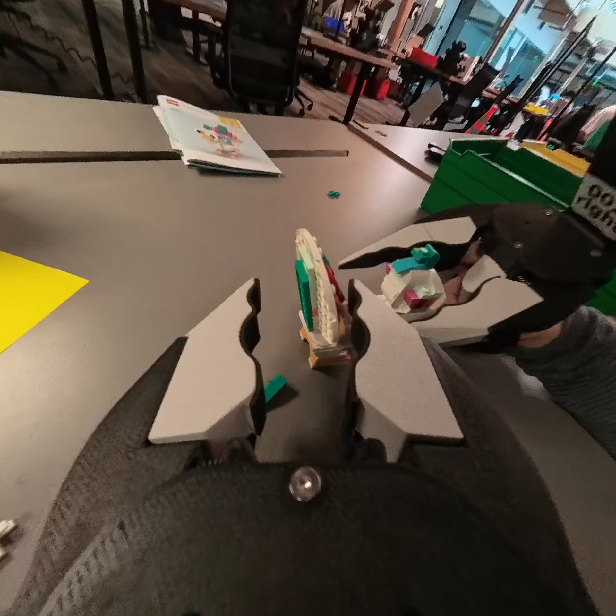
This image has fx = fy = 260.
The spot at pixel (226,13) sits 1390 mm from the camera.
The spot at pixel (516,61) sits 4657 mm from the camera.
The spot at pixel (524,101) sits 2450 mm from the camera.
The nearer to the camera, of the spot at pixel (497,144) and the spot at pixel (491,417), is the spot at pixel (491,417).
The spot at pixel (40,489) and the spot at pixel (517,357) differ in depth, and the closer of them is the spot at pixel (40,489).
